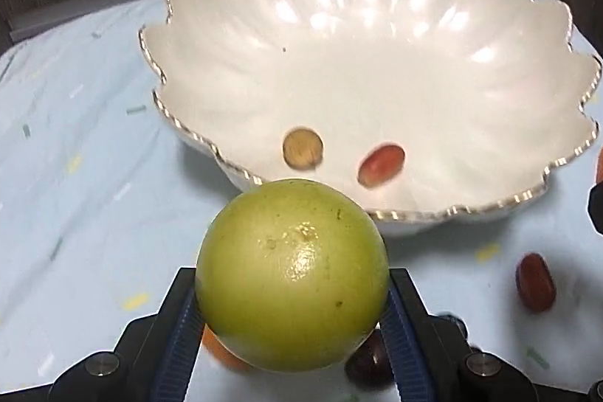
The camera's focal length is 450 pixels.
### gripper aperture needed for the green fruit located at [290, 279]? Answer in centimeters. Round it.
4 cm

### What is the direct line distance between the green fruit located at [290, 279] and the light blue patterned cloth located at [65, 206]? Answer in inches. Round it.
9 in

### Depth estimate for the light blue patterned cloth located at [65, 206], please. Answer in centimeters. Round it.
26 cm

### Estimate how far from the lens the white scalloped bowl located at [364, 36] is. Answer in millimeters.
344 mm

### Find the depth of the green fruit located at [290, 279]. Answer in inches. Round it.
3 in

